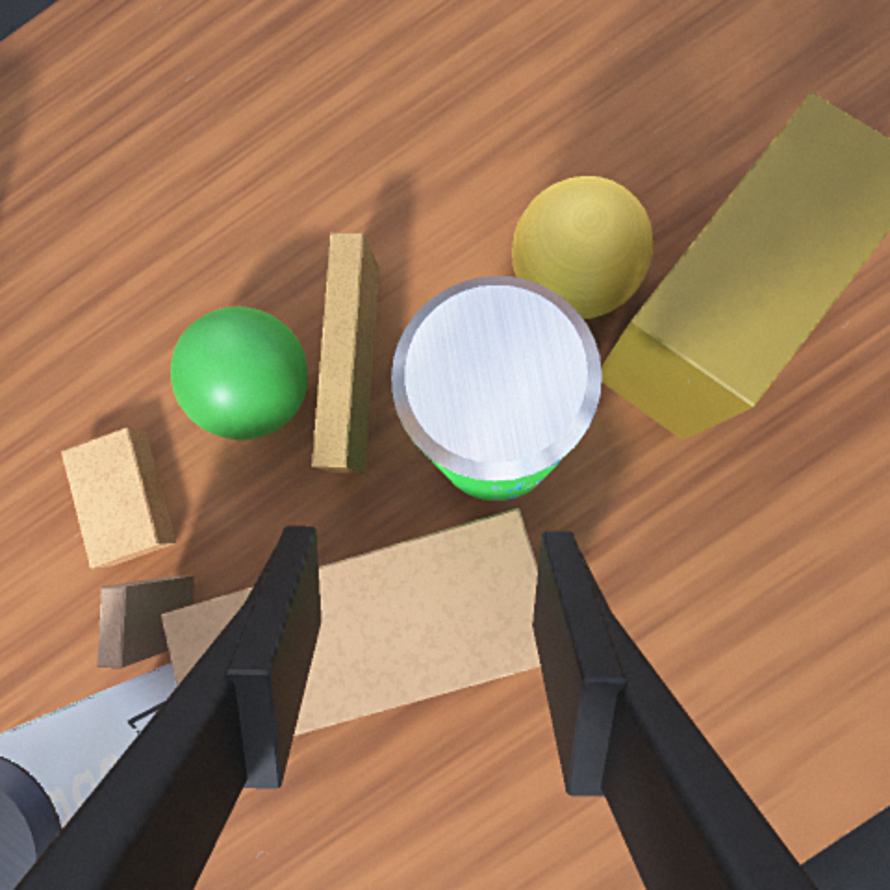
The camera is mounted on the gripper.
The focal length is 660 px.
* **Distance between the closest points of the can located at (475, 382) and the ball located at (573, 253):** 3 cm
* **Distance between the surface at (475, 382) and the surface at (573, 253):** 11 cm
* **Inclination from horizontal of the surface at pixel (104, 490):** 0°
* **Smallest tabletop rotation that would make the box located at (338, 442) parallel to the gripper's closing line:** 88°
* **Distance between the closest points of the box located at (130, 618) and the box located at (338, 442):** 8 cm
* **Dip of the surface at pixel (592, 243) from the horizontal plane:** 20°
